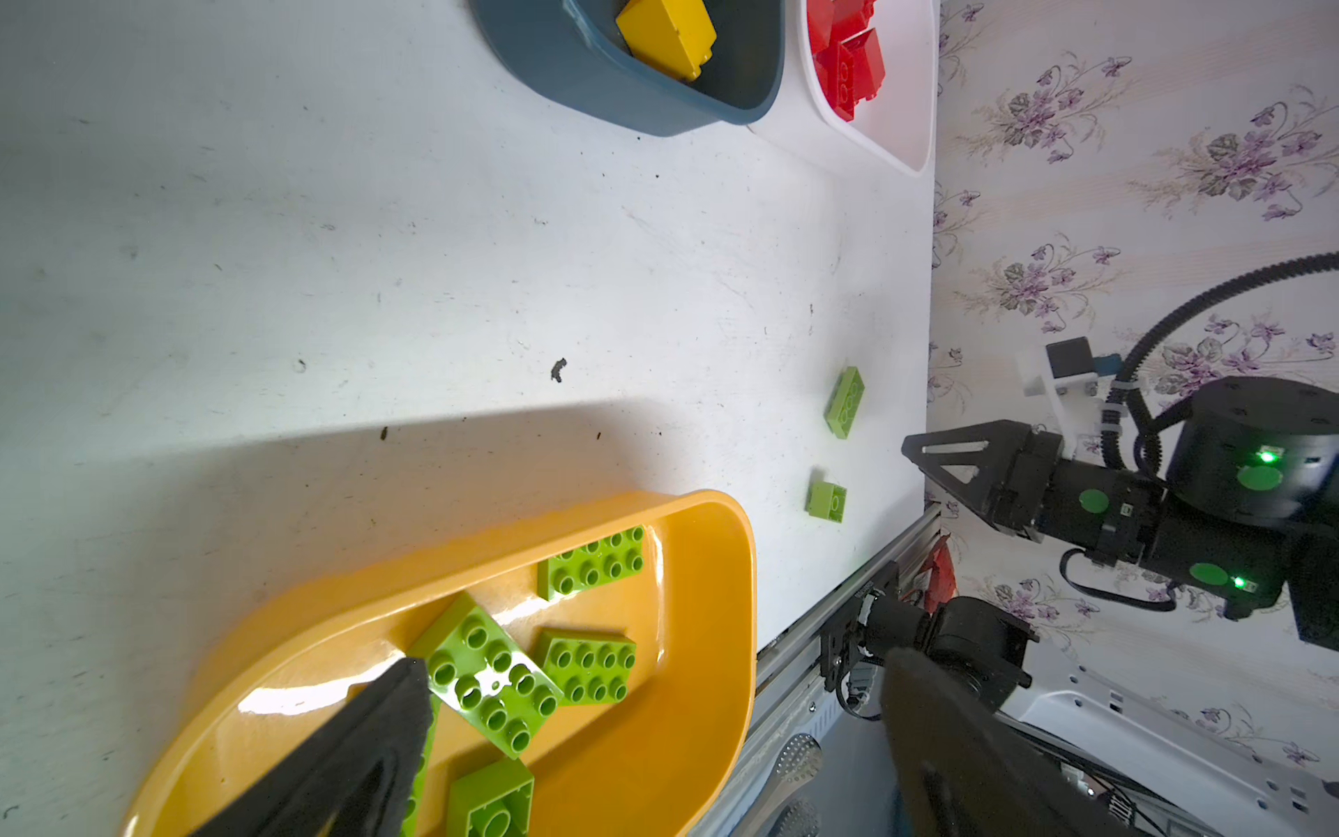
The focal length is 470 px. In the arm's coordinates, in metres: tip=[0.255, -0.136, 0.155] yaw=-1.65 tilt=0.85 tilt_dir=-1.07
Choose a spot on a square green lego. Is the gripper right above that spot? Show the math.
Square green lego: pixel (485, 678)
Going straight down, the gripper lands at: (488, 568)
Gap right in the picture ~ 0.015 m
Gap up in the picture ~ -0.057 m
Picture right, in the arm's axes = (cos(yaw), sin(yaw)) = (cos(-1.65), sin(-1.65)) = (-0.079, -0.997)
Picture up, in the arm's axes = (-sin(yaw), cos(yaw)) = (0.997, -0.079)
Move = gap right * picture right + gap up * picture up = 0.015 * (-0.079, -0.997) + (-0.057) * (0.997, -0.079) = (-0.058, -0.010) m
New position = tip + move = (0.255, -0.136) + (-0.058, -0.010) = (0.197, -0.146) m
Distance to move = sqrt((-0.058)**2 + (-0.010)**2) = 0.059 m
Lined up (within 0.02 m)? 0.059 >= 0.02, so no
